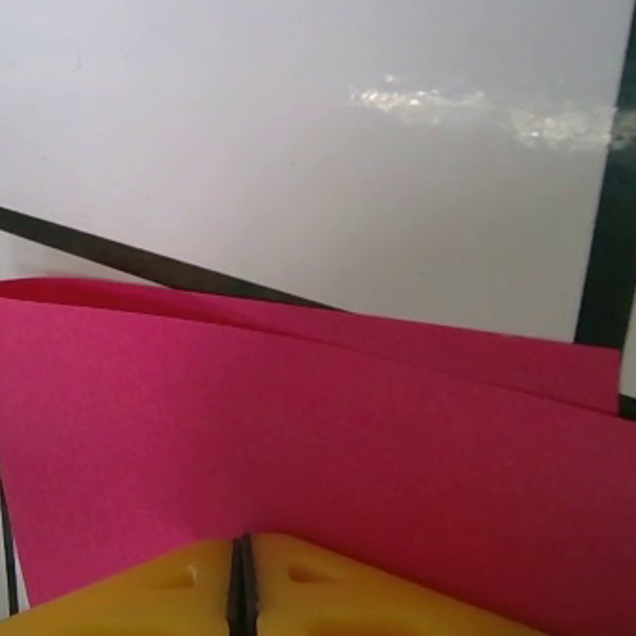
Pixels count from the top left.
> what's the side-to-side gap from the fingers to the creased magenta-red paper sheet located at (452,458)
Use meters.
Best guess: 0.020 meters right.
